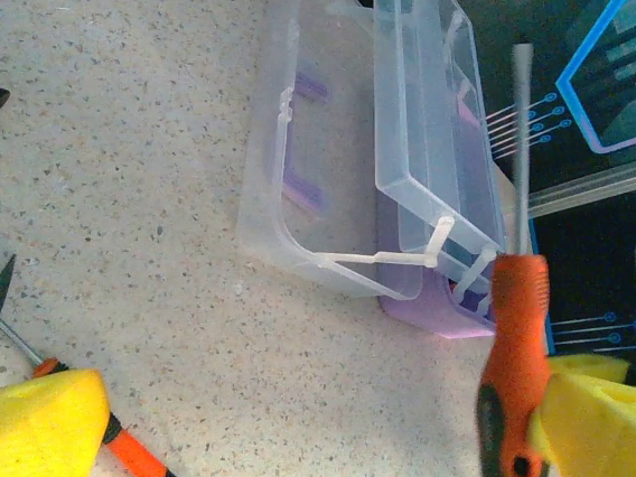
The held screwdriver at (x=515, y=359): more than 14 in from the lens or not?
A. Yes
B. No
B
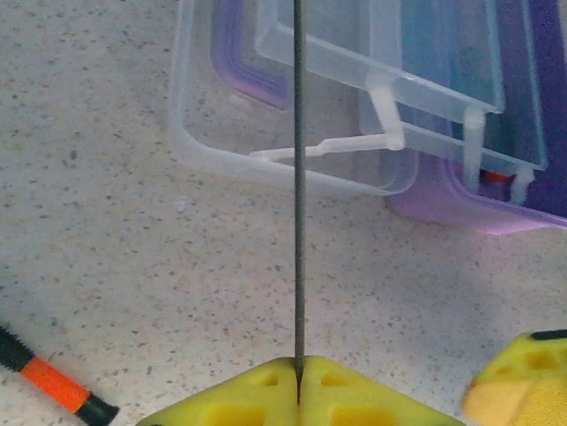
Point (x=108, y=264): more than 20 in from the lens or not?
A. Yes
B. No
B
